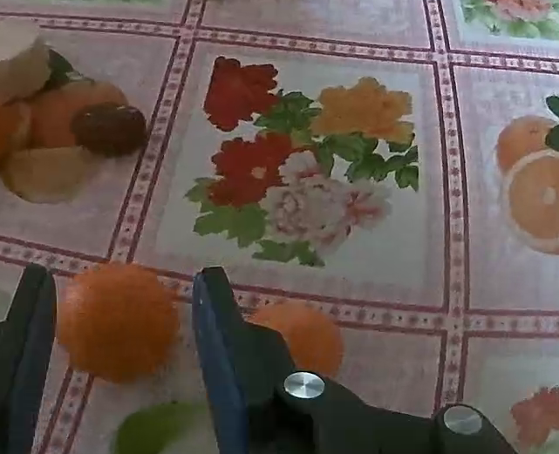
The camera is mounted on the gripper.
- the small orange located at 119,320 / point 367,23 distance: 17.9 cm
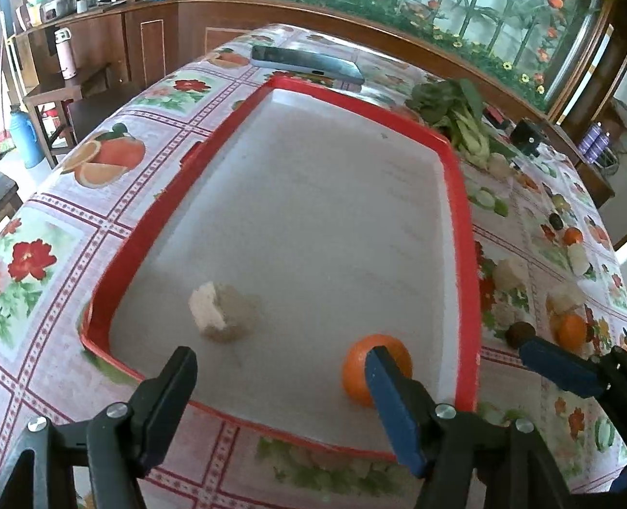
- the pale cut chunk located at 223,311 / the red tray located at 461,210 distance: 19.8 cm
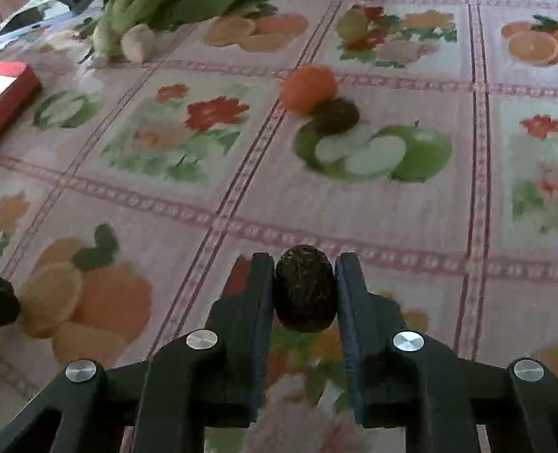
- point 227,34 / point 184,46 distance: 3.7 cm
